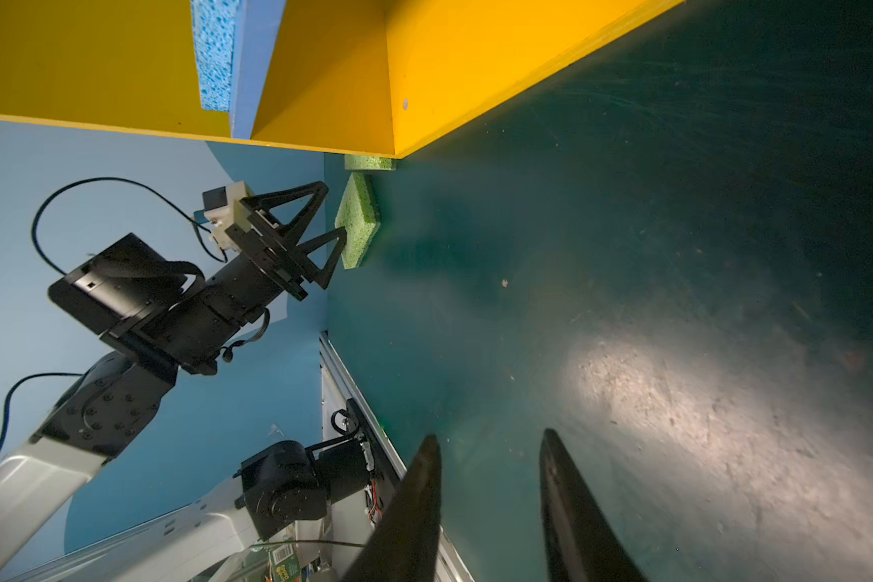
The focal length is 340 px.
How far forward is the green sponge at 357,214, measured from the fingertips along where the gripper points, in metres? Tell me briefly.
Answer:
0.333 m forward.
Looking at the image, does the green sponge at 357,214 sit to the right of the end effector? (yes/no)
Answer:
no
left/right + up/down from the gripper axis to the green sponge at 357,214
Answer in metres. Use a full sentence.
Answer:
It's 0.148 m left and 0.055 m down in the gripper's frame.
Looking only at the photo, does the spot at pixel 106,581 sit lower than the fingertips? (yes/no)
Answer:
Yes.
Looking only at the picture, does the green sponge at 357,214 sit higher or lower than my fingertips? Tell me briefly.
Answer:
The green sponge at 357,214 is higher in the picture.
